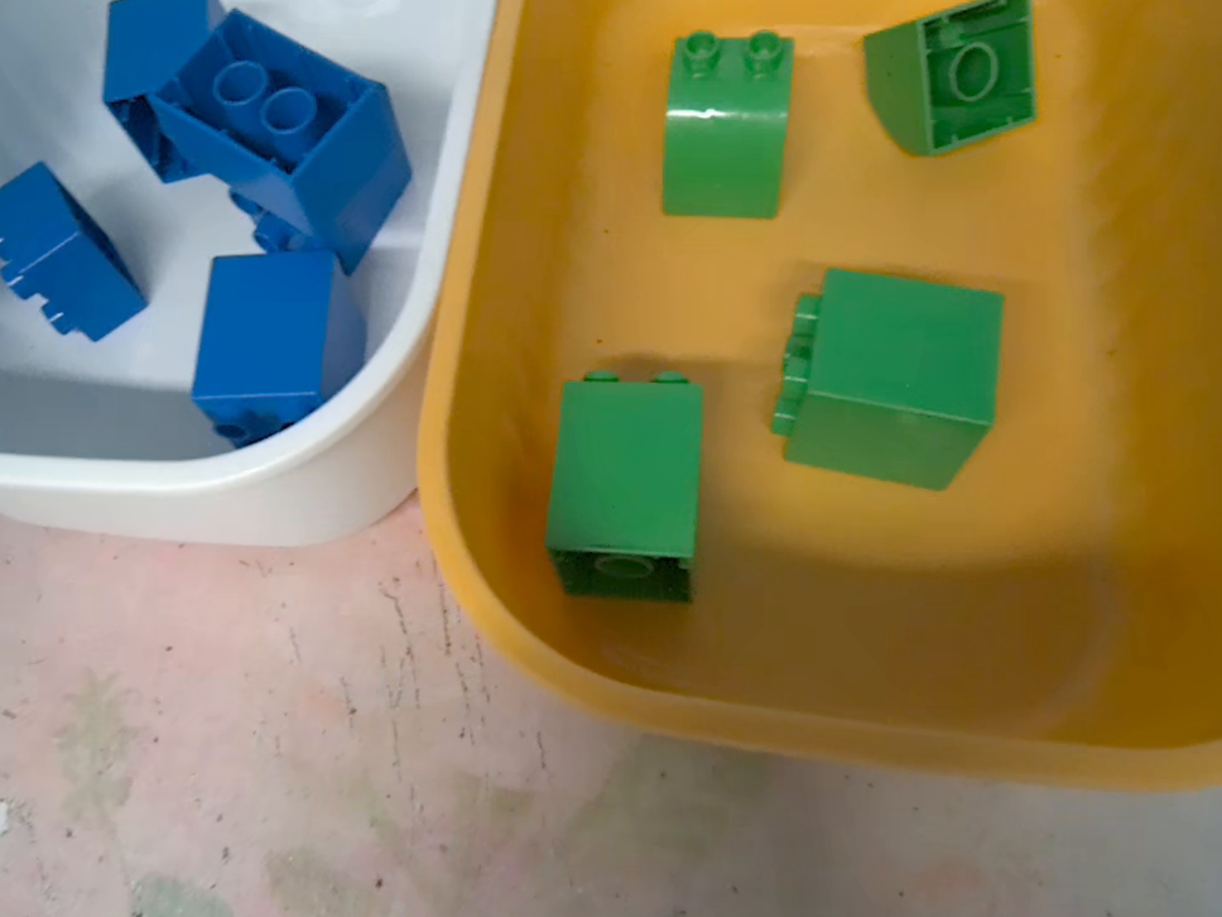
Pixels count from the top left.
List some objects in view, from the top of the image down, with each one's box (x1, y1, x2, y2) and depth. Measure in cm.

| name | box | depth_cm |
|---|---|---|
| blue toy block | [151, 11, 412, 273] | 20.7 |
| green toy block | [663, 30, 794, 219] | 22.4 |
| blue toy block | [192, 250, 366, 448] | 20.8 |
| green toy block | [773, 269, 1004, 490] | 18.5 |
| green toy block | [547, 373, 703, 601] | 18.2 |

